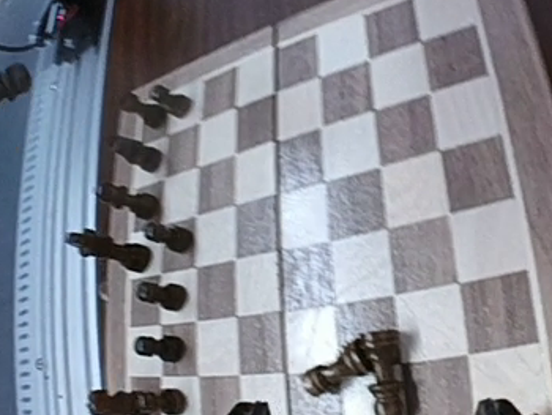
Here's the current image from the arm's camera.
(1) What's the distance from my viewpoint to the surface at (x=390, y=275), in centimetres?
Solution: Maybe 23.2 centimetres.
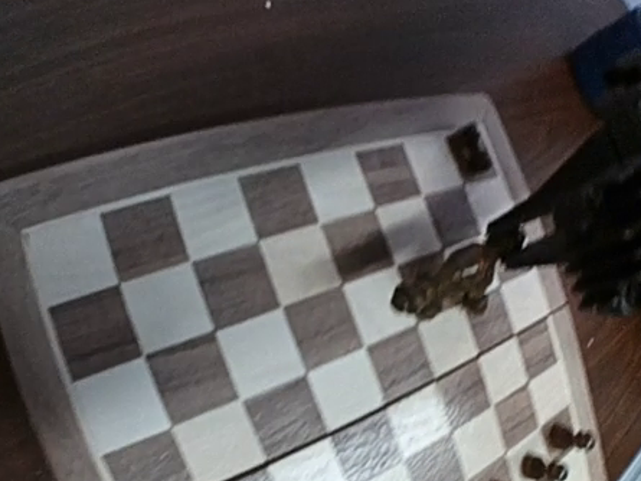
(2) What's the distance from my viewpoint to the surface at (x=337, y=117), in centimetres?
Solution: Maybe 23.8 centimetres.
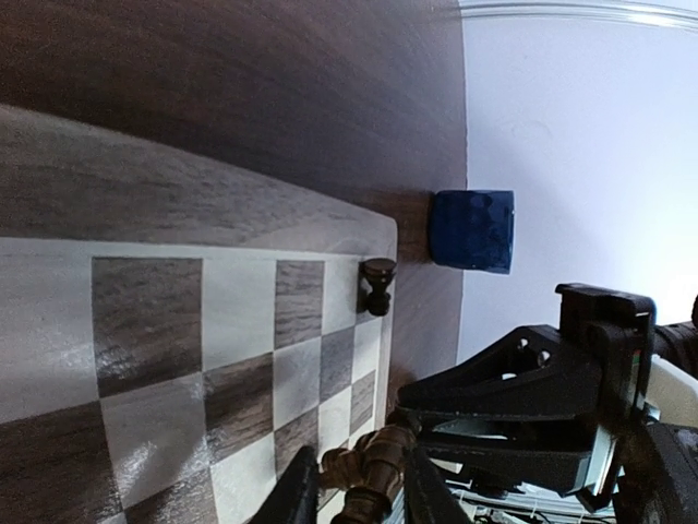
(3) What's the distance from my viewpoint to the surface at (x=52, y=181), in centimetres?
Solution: Maybe 5.0 centimetres.
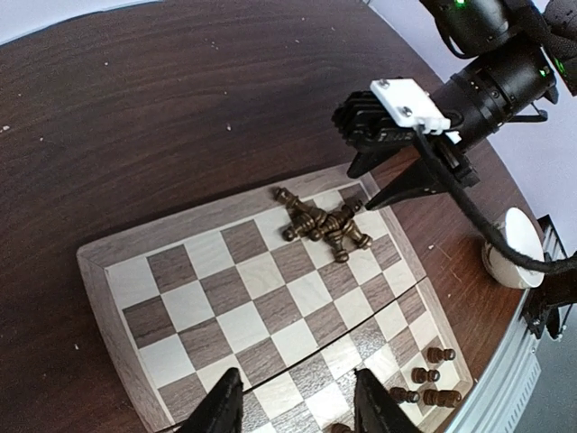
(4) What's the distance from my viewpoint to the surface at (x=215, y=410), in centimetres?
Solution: Maybe 6.6 centimetres.
